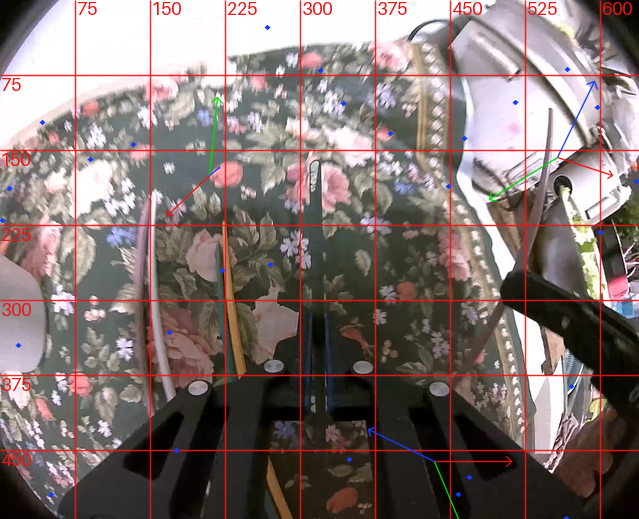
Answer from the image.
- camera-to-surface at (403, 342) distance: 6.7 in
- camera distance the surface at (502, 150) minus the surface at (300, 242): 1.8 in
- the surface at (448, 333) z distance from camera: 7.7 in
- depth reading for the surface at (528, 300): 3.1 in
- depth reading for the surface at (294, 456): 4.9 in
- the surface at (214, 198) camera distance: 6.6 in
